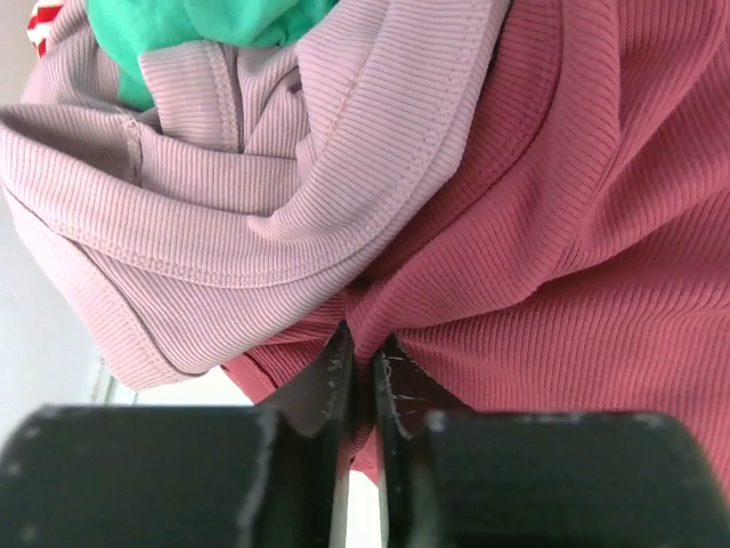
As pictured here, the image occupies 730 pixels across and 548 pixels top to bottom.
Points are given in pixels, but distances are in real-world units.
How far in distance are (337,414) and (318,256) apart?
0.06 meters

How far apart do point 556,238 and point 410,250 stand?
4.1 cm

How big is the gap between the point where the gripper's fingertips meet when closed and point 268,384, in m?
0.04

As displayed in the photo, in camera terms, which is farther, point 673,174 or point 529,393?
point 529,393

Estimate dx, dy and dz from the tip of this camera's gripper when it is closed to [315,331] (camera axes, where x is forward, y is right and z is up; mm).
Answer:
(1, -16, -1)

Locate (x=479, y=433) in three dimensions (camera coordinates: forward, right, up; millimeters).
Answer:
(33, 8, -12)

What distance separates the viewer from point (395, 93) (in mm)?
107

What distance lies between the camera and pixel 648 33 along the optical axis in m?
0.10

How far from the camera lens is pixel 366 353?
113mm

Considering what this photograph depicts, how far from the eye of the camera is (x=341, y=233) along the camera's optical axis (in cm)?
12.1

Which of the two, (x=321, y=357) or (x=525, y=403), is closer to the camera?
(x=321, y=357)

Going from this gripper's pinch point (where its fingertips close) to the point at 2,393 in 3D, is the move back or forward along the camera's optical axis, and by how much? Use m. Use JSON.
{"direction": "forward", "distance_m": 0.121}

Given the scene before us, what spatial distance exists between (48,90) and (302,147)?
3.51 inches

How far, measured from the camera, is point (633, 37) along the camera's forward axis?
0.10 meters

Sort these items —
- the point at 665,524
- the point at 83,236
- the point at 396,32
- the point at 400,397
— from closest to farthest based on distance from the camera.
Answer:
1. the point at 665,524
2. the point at 400,397
3. the point at 396,32
4. the point at 83,236

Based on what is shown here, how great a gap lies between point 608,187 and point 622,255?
0.02 m

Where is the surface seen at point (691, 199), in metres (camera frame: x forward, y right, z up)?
(0.109, 0.080, 0.019)

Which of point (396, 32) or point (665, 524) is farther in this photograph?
point (396, 32)

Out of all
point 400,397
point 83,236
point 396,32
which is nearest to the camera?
point 400,397

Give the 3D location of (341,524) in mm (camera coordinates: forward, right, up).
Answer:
(73, -4, -41)

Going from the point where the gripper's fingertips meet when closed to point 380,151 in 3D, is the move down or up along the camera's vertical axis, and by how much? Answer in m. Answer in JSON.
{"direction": "up", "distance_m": 0.049}

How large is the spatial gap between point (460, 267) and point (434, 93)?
4.4 cm

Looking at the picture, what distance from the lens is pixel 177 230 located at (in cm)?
13.0

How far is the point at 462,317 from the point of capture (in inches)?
5.05

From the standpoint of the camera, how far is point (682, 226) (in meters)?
0.12

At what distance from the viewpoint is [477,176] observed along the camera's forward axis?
0.12 m

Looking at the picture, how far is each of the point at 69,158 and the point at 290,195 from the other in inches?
2.49
